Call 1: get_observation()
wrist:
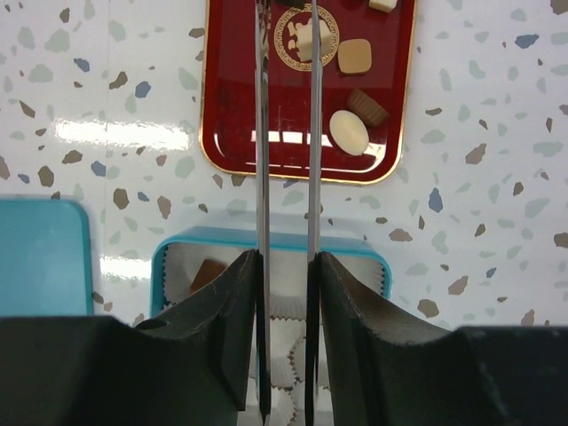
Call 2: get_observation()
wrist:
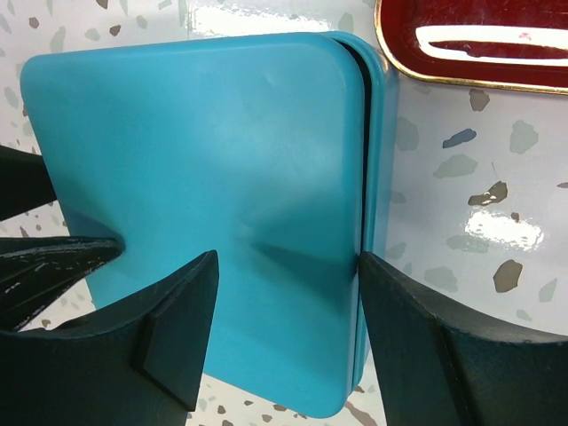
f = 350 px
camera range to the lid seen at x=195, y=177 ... 0.16 m
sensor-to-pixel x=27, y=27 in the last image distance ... 0.26 m
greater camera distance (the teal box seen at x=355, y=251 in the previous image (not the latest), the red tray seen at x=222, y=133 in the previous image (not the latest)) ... the red tray
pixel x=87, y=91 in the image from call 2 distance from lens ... 0.17 m
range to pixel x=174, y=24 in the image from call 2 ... 0.22 m
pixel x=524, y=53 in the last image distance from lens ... 0.15 m
